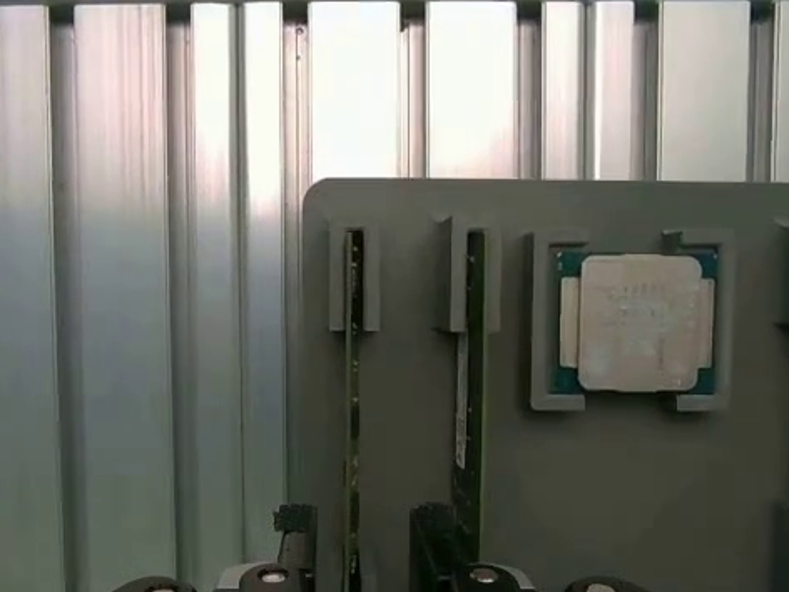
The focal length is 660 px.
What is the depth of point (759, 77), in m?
0.226
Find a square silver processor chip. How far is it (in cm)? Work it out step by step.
Position in the image: (642, 305)
Edges: (645, 255), (645, 390)
Apparent size = 390 - 255 = 135 px
Real size ≈ 4.3 cm
Distance = focal length · real size / apparent size = 660 · 4.3 / 135 = 21.0 cm
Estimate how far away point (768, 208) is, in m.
0.219
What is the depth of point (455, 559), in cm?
11.9
